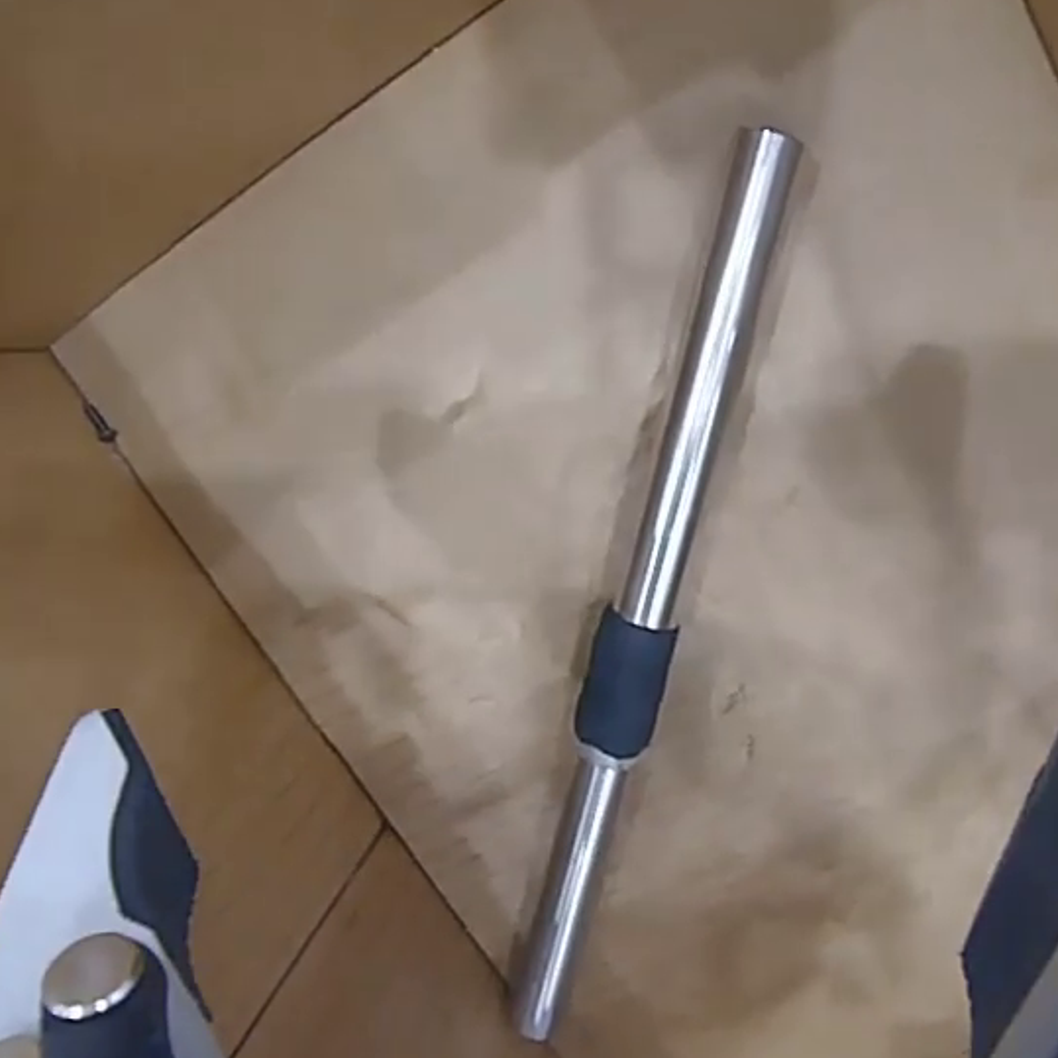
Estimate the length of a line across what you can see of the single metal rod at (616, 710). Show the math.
Physical size ≈ 23.2 cm
Opposite edges: (532, 1041), (765, 128)
Size in the image = √((765 − 532)² + (1041 − 128)²) = 942 px
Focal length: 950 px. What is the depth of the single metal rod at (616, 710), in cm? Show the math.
Depth = focal length × physical size / size in the image = 950 × 23.2 / 942 = 23.4 cm
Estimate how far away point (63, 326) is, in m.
0.217
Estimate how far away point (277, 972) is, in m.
0.200
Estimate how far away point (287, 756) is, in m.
0.234
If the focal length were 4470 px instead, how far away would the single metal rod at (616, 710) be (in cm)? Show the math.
Depth = focal length × physical size / size in the image = 4470 × 23.2 / 942 = 110.1 cm
